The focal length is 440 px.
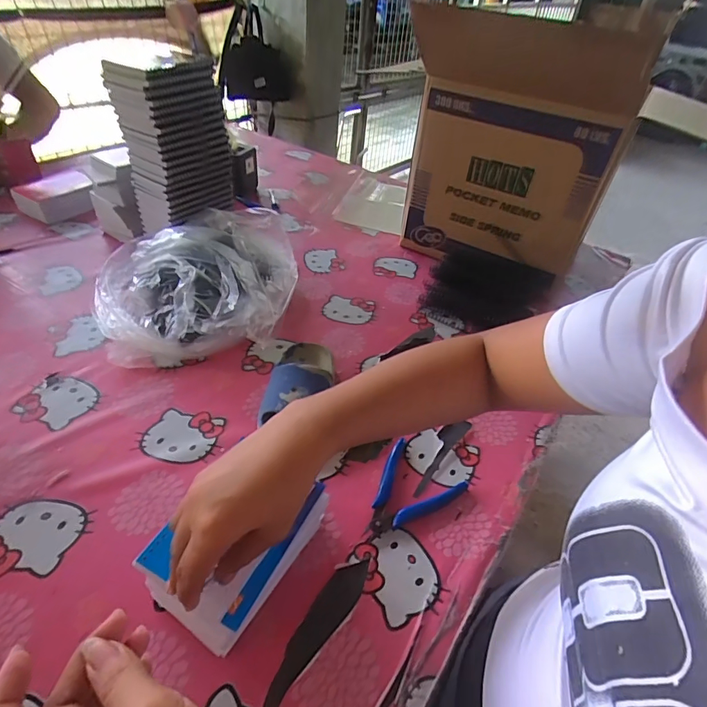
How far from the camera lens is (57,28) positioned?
140.9 cm

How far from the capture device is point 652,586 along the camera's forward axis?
178 millimetres

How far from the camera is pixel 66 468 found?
44.7 centimetres

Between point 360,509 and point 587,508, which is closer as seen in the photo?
point 587,508

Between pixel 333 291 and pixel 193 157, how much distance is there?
0.294 metres

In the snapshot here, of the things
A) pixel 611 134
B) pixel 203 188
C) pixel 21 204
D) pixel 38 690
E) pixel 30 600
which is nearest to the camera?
pixel 38 690

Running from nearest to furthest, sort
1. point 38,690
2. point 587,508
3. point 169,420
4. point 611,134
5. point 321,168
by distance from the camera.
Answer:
point 587,508 < point 38,690 < point 169,420 < point 611,134 < point 321,168

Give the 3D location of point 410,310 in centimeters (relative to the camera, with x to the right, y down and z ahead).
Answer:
(9.3, -6.9, 70.5)

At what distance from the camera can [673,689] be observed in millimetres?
155

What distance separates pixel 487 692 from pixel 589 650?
11.1cm

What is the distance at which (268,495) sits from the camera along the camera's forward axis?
0.271m

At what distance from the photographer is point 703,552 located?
16.9 cm

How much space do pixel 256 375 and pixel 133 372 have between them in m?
0.154

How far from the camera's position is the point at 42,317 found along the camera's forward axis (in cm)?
61.3

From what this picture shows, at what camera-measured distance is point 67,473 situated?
44.3 cm

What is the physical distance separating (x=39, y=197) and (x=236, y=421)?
2.064ft

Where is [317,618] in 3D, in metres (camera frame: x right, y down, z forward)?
(-0.031, 0.225, 0.370)

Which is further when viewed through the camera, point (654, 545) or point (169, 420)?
point (169, 420)

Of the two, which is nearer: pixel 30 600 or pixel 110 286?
pixel 30 600

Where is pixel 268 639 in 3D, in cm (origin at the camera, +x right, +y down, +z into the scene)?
(-6.9, 23.3, 35.5)

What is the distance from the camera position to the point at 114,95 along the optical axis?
598mm

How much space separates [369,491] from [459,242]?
0.503 m

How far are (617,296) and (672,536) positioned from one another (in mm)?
148
